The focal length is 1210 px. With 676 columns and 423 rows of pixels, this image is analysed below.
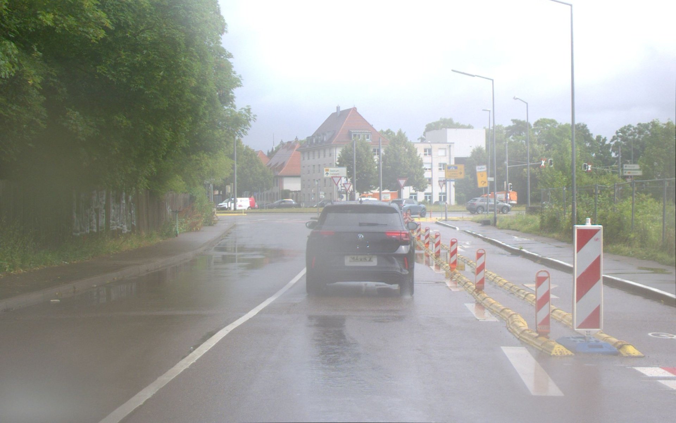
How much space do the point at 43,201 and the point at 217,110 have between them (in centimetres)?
691

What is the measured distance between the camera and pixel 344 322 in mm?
18636

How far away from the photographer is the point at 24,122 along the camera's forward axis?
22476mm

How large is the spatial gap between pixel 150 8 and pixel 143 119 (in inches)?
118

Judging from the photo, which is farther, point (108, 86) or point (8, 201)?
point (108, 86)

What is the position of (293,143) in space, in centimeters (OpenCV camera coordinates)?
(-66, -98, 1885)

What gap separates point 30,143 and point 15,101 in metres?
2.73

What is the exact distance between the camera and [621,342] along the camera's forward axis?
12145 mm

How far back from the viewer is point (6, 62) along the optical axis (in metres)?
20.4

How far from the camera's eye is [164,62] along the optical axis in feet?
90.9

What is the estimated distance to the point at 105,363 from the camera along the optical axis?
453 inches

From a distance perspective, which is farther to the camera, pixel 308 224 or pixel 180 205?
pixel 180 205

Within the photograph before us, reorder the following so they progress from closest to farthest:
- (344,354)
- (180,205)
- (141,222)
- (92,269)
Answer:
(344,354) → (92,269) → (141,222) → (180,205)

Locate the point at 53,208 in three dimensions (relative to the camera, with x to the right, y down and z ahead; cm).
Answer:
(-705, 4, 3009)

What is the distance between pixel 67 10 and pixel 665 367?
14.6 m

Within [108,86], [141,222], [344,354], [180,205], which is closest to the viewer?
[344,354]

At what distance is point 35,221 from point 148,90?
4201 mm

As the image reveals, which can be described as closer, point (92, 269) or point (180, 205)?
point (92, 269)

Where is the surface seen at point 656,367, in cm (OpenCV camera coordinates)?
(316, 156, 1188)

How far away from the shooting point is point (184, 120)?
32.1 m

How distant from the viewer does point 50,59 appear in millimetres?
25722

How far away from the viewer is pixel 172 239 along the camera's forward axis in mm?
48507

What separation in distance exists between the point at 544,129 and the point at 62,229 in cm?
2100
